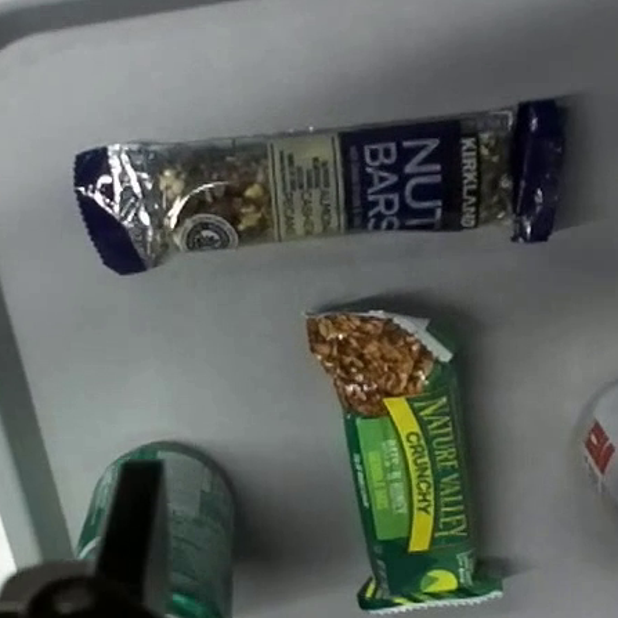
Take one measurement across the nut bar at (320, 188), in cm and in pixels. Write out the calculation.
Actual size ≈ 16.1 cm
Endpoints: (79, 208), (559, 169)
Apparent size = √((559 − 79)² + (208 − 169)²) = 482 px
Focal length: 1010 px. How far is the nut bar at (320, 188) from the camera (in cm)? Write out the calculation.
Distance from the camera = focal length × actual size ÷ apparent size = 1010 × 16.1 ÷ 482 = 33.7 cm
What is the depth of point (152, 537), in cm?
13.1
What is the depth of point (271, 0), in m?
0.328
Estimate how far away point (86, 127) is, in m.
0.346
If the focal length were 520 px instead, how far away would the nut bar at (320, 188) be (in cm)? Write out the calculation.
Distance from the camera = focal length × actual size ÷ apparent size = 520 × 16.1 ÷ 482 = 17.4 cm
